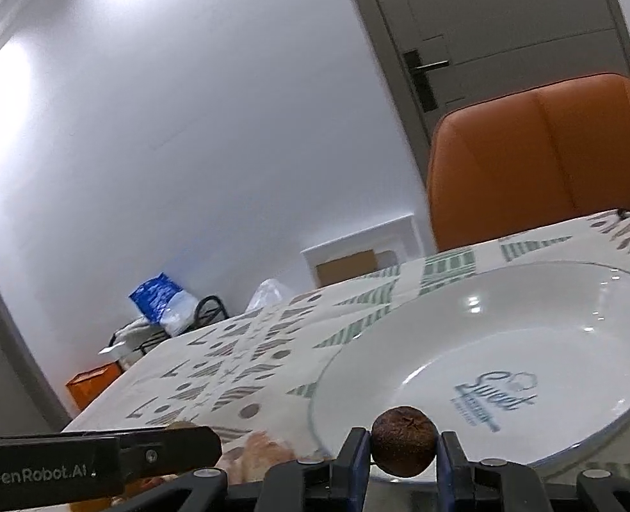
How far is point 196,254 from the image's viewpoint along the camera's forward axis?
2.098m

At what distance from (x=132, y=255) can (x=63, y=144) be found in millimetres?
697

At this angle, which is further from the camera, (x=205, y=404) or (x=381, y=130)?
(x=381, y=130)

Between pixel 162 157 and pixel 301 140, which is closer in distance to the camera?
pixel 301 140

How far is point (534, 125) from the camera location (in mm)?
722

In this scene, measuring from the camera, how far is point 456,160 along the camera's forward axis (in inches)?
28.38

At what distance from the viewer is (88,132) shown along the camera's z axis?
6.841 feet

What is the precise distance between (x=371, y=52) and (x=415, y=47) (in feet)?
0.526

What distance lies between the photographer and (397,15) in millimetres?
1549

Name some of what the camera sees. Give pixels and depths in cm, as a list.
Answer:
- dark wrinkled fruit (401, 440): 12.2 cm

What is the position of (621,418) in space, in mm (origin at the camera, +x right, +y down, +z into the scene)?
(114, 59, 144)

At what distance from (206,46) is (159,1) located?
13.67 inches

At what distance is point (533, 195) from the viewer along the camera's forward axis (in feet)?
2.328

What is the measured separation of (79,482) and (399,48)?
1.714m

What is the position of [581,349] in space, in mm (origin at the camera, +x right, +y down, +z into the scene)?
(155, 52, 244)

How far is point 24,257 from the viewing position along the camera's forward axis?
2482 millimetres

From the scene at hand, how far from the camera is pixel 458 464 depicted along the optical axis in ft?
0.310

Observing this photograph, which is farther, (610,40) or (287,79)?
(287,79)
